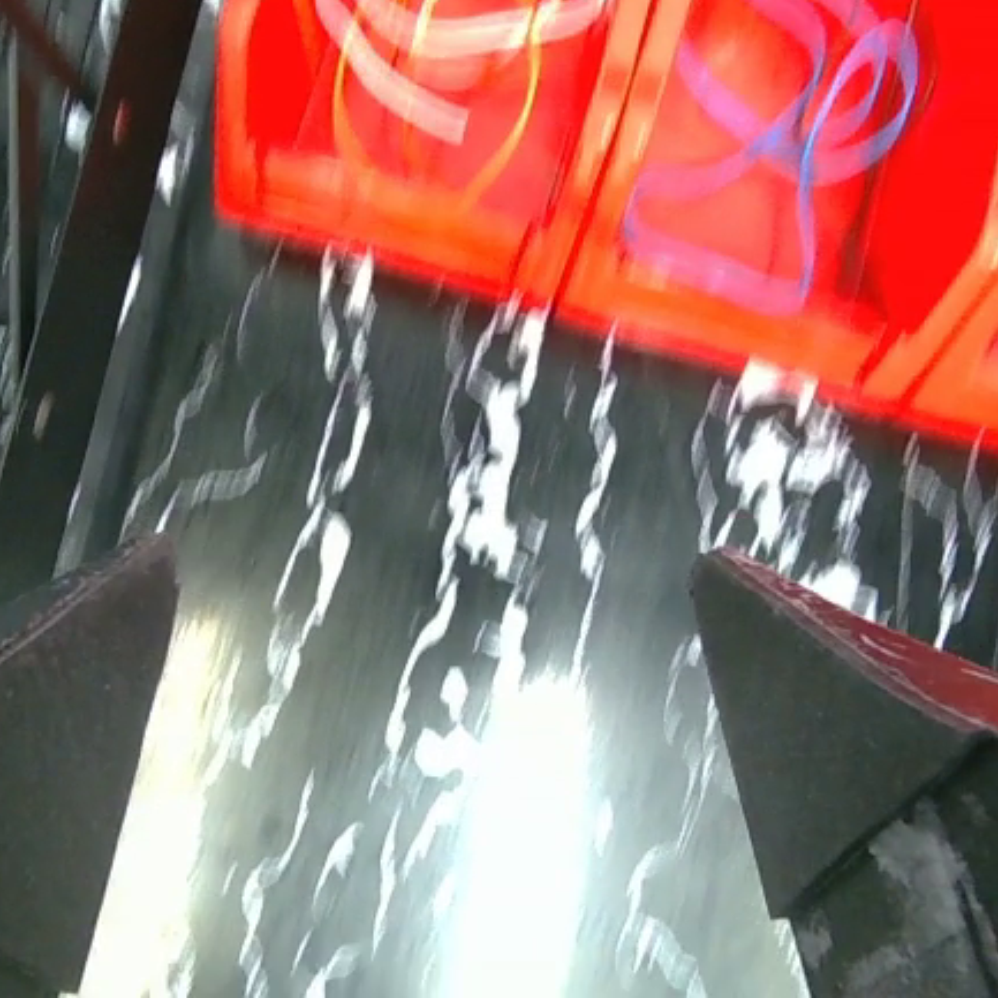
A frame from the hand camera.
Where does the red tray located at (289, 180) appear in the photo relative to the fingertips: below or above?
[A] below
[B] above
[B]
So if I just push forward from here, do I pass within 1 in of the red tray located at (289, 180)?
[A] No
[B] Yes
[A]
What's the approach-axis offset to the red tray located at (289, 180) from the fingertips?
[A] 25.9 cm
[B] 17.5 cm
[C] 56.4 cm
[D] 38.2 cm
[B]
